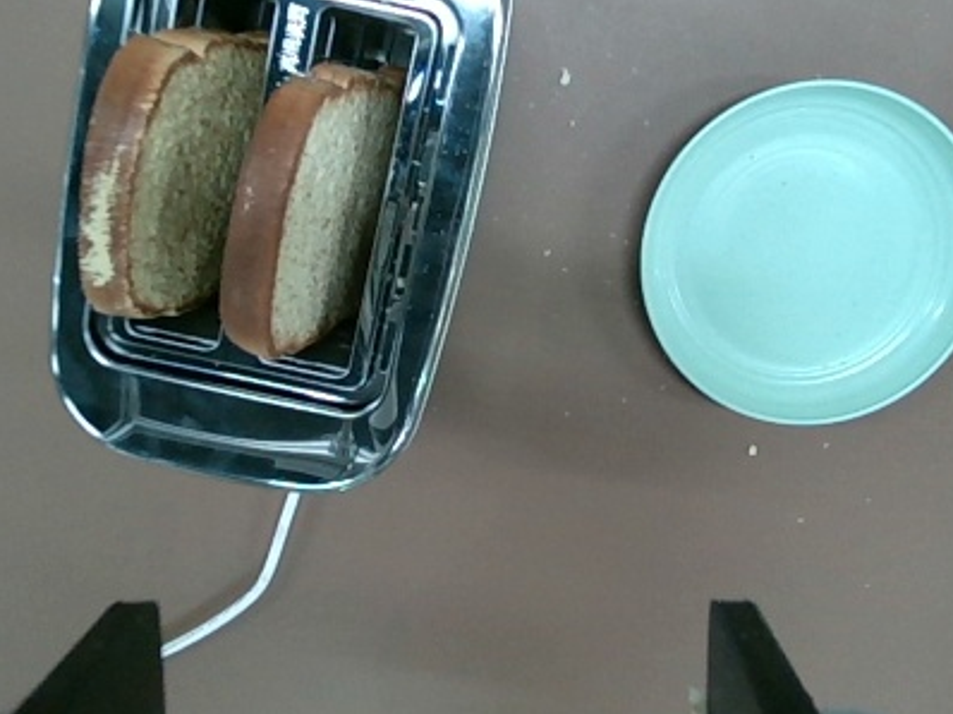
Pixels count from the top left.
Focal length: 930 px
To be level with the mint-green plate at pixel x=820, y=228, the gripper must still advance 14.8 inches.
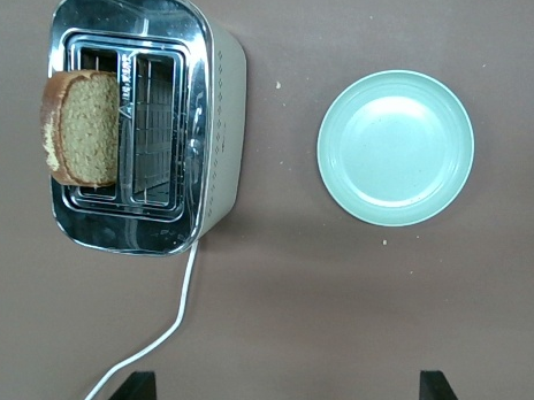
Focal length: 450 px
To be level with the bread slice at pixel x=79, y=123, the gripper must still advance 9.3 inches.
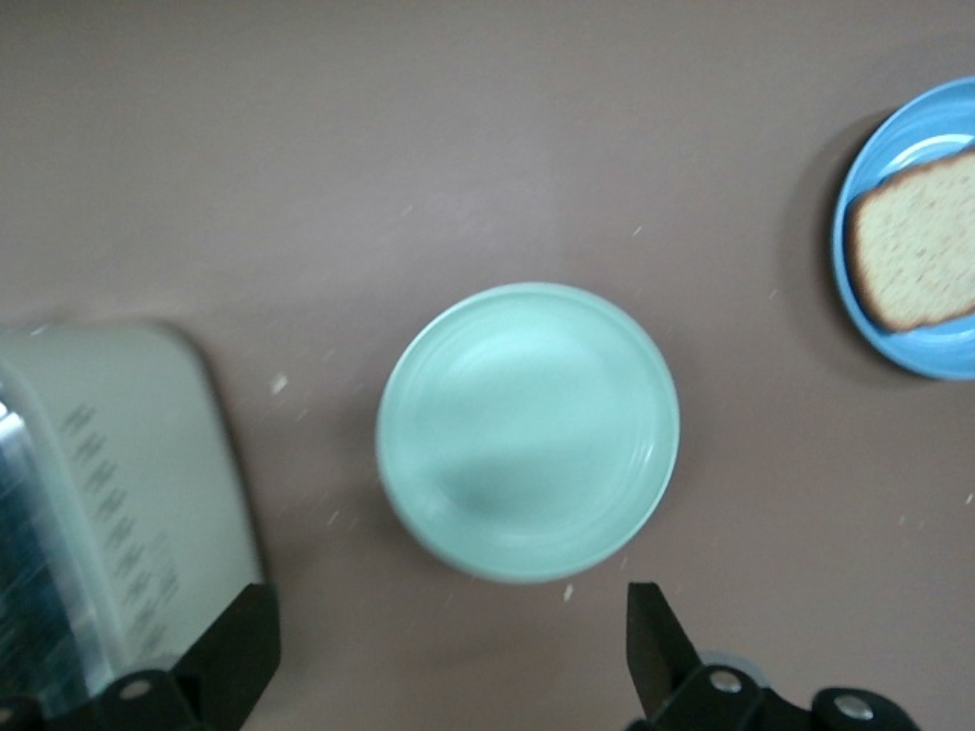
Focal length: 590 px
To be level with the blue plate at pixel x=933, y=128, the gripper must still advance 9.8 inches.
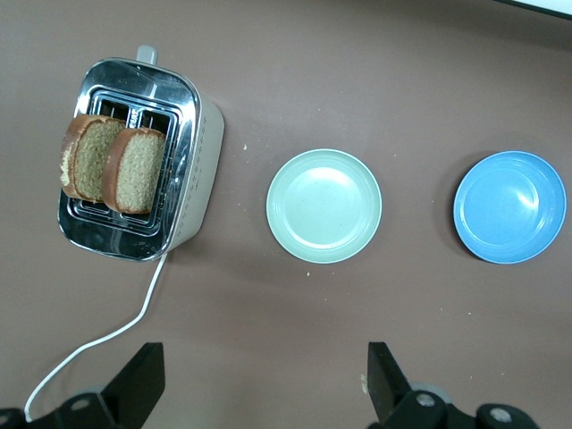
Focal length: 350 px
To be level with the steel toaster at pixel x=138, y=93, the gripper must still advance 10.8 inches.
